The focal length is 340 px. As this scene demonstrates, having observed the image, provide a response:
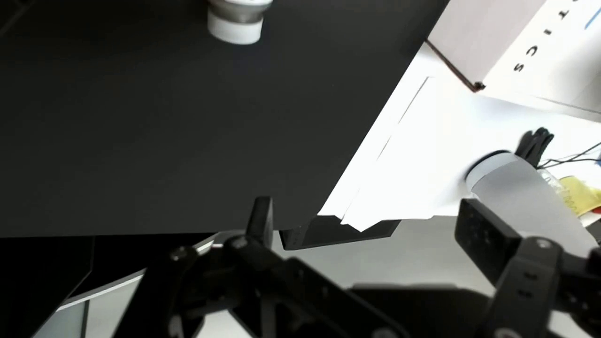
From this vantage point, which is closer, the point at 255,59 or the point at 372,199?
the point at 255,59

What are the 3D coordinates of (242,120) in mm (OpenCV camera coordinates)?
(-64, -53, 363)

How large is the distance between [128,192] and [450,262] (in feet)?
4.662

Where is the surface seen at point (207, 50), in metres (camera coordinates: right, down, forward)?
(-0.082, -0.104, 0.299)

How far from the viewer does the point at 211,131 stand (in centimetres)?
36.3

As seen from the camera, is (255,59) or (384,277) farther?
(384,277)

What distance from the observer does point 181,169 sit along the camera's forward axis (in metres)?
0.390

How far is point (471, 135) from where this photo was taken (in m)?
0.550

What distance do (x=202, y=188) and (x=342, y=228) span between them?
0.847 meters

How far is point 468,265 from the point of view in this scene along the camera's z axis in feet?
4.891

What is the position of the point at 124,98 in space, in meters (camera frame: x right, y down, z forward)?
(-0.160, -0.065, 0.309)

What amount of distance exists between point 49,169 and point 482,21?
43.0 centimetres

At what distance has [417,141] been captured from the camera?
1.706 ft

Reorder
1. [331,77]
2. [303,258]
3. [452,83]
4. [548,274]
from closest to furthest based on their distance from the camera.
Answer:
[548,274] → [331,77] → [452,83] → [303,258]

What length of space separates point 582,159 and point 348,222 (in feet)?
1.695

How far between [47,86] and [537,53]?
0.412 metres

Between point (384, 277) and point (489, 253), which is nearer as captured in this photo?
point (489, 253)

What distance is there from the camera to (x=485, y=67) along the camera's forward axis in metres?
0.299

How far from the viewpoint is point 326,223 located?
1165mm

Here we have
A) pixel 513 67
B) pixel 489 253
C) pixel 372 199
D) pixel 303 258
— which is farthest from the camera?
pixel 303 258

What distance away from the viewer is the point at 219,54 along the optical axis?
0.995 ft

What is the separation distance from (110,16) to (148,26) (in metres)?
0.026

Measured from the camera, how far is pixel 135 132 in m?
0.338
